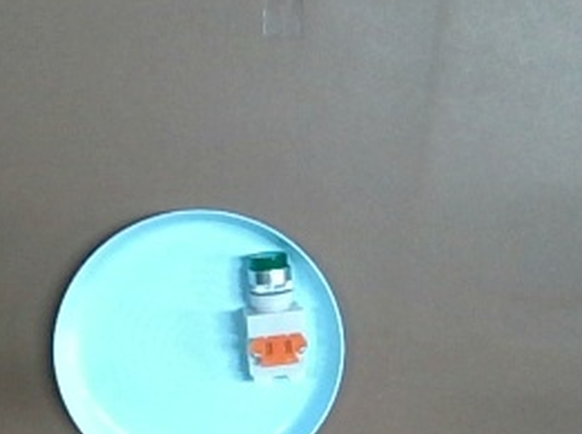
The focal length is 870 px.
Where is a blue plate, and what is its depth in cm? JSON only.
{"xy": [161, 395], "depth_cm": 56.7}
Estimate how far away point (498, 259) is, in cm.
55.5
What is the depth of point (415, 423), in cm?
58.2
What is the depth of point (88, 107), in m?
0.524
